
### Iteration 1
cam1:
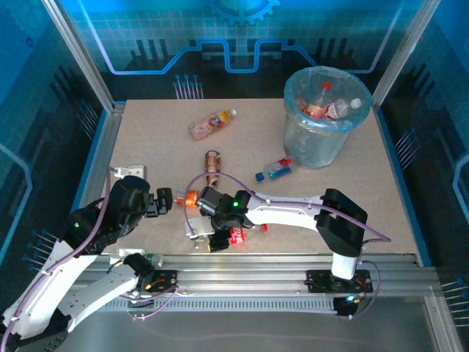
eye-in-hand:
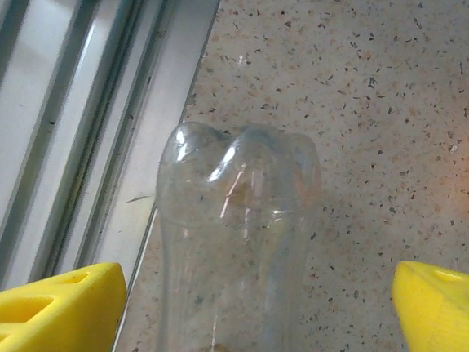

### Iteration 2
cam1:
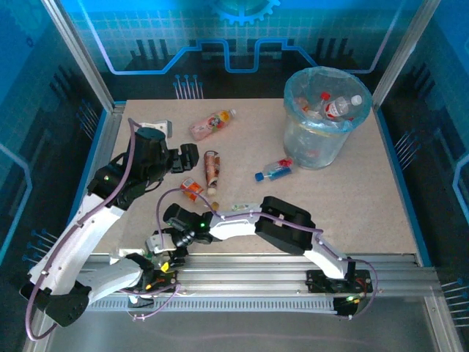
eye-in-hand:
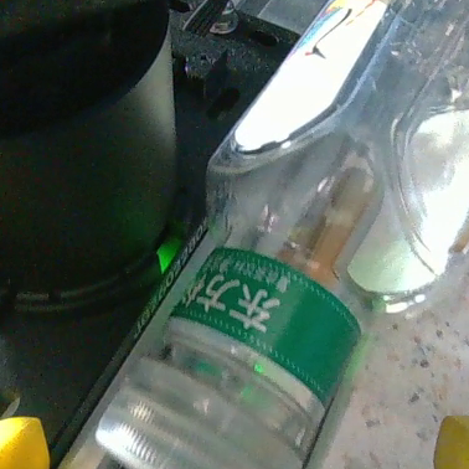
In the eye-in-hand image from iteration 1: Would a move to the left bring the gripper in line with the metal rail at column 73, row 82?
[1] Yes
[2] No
1
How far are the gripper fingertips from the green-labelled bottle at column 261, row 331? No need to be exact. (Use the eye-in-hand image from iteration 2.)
2 centimeters
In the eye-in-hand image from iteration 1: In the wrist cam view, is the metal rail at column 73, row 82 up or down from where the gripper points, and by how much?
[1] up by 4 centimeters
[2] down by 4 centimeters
1
